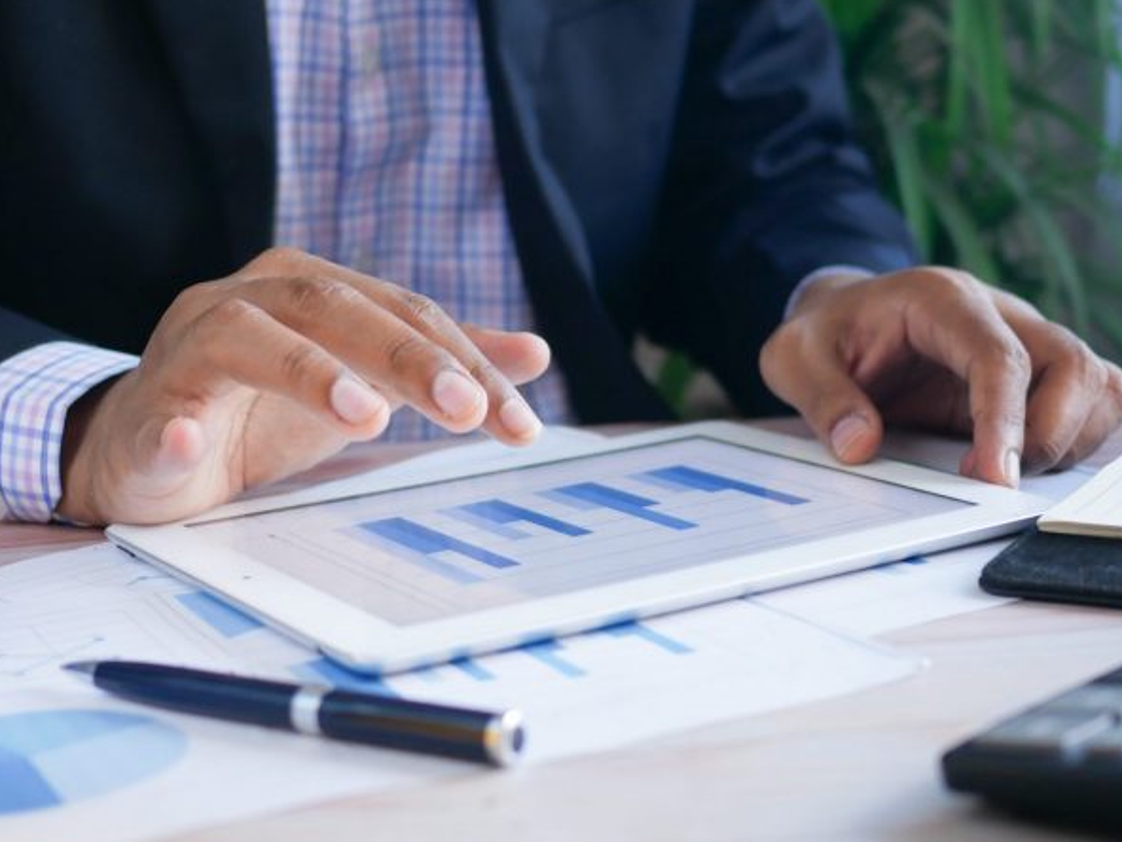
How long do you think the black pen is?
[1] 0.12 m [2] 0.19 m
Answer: [1] 0.12 m
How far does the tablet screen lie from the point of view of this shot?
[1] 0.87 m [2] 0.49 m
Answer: [1] 0.87 m
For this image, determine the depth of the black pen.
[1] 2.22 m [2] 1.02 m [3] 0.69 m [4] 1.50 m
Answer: [3] 0.69 m
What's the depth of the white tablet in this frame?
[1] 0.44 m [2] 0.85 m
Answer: [2] 0.85 m
